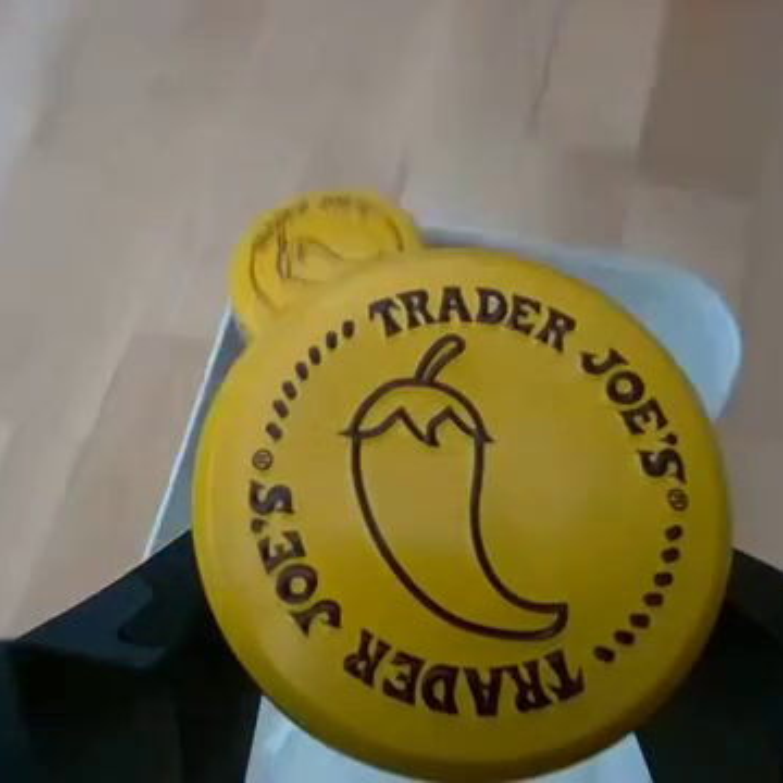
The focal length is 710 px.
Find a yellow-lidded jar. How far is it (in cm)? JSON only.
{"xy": [462, 514], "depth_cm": 6.1}
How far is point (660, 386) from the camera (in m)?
0.064
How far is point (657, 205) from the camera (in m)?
0.288
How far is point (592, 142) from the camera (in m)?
0.303
